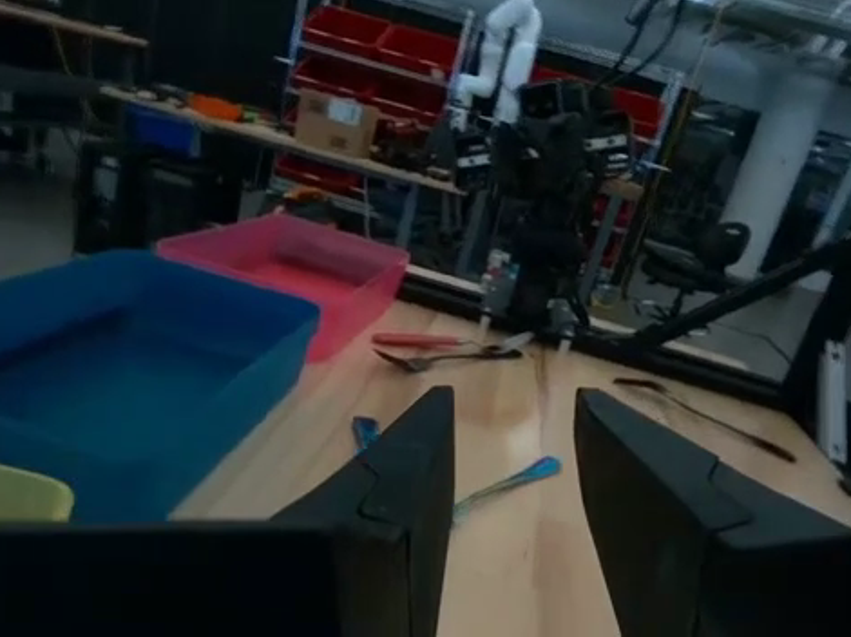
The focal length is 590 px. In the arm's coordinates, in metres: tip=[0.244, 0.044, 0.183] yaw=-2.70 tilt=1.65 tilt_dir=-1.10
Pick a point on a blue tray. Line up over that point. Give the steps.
Blue tray: at (93, 373)
Spot straight below the gripper: below the image
Offset right in the image ≈ -0.250 m
Offset up in the image ≈ 0.293 m
Image right, in the arm's axes = (cos(yaw), sin(yaw)) = (cos(-2.70), sin(-2.70)) = (-0.904, -0.427)
Image up, in the arm's axes = (-sin(yaw), cos(yaw)) = (0.427, -0.904)
Move = offset right × image right + offset up × image up = -0.250 × (-0.904, -0.427) + 0.293 × (0.427, -0.904) = (0.351, -0.158) m
Goal = tip + move = (0.244, 0.044) + (0.351, -0.158) = (0.595, -0.114) m
Length of the move = √(0.351² + (-0.158)²) = 0.385 m
Lined up before moving (within 0.02 m)? 0.385 ≥ 0.02, so no
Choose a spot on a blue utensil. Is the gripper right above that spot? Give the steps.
Blue utensil: at (547, 467)
Spot straight below the gripper: below the image
Offset right in the image ≈ 0.097 m
Offset up in the image ≈ 0.325 m
Image right, in the arm's axes = (cos(yaw), sin(yaw)) = (cos(-2.70), sin(-2.70)) = (-0.904, -0.427)
Image up, in the arm's axes = (-sin(yaw), cos(yaw)) = (0.427, -0.904)
Move = offset right × image right + offset up × image up = 0.097 × (-0.904, -0.427) + 0.325 × (0.427, -0.904) = (0.051, -0.335) m
Goal = tip + move = (0.244, 0.044) + (0.051, -0.335) = (0.295, -0.291) m
Length of the move = √(0.051² + (-0.335)²) = 0.339 m
Lined up (within 0.02 m)? 0.339 ≥ 0.02, so no
